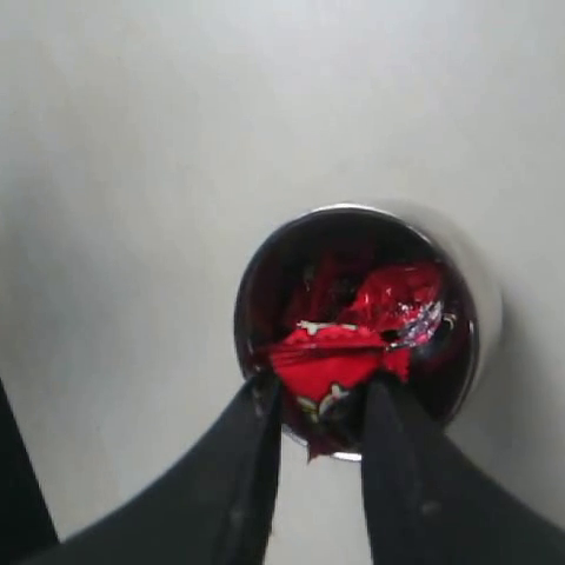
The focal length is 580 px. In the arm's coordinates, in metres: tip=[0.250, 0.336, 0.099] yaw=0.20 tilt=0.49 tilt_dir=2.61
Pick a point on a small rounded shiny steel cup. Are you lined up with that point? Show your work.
Small rounded shiny steel cup: at (414, 228)
Going straight down, the gripper lands at: (325, 411)
Error right in the image ≈ 0.012 m
Error up in the image ≈ 0.038 m
Image right, in the arm's axes = (cos(yaw), sin(yaw)) = (cos(0.20), sin(0.20)) = (0.980, 0.199)
Image up, in the arm's axes = (-sin(yaw), cos(yaw)) = (-0.199, 0.980)
Move = error right * image right + error up * image up = 0.012 * (0.980, 0.199) + 0.038 * (-0.199, 0.980) = (0.004, 0.040) m
Target = tip + move = (0.250, 0.336) + (0.004, 0.040) = (0.254, 0.376) m
Distance to move = sqrt(0.004^2 + 0.040^2) = 0.040 m
Lined up (within 0.02 m)? 0.040 >= 0.02, so no
